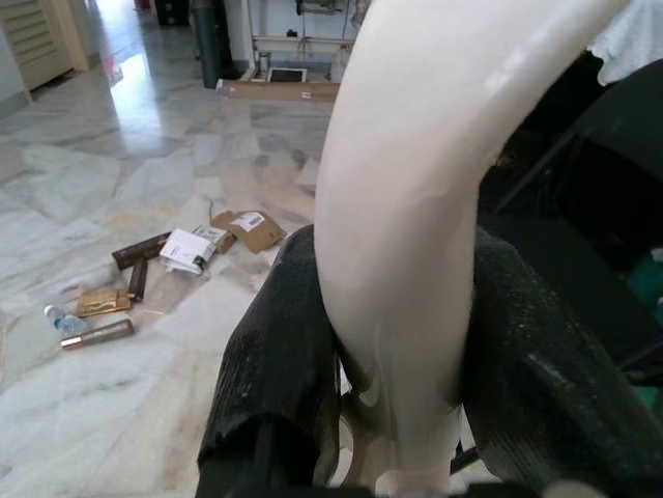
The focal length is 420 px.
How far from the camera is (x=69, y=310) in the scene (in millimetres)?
1102

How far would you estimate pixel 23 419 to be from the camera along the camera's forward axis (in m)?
0.875

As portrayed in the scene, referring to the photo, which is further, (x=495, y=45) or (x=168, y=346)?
(x=168, y=346)

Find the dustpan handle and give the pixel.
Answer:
(415, 227)

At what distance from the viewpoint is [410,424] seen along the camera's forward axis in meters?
0.071

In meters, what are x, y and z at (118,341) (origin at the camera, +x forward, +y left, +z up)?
(1.029, 0.522, -0.236)

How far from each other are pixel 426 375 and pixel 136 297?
1211 millimetres

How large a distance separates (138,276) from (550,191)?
1.067 metres

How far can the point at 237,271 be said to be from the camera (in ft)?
4.075

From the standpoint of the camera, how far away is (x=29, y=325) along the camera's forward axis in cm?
106.2

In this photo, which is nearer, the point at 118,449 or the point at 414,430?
the point at 414,430

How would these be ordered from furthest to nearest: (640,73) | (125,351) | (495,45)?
1. (125,351)
2. (640,73)
3. (495,45)

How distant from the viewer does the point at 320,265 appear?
6.0 cm

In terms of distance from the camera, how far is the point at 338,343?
0.205 feet

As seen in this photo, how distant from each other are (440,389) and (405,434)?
1.2 cm

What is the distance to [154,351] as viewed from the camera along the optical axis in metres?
1.009

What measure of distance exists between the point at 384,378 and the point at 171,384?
38.40 inches

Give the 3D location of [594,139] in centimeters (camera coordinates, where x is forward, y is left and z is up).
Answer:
(75.3, -47.0, 18.9)
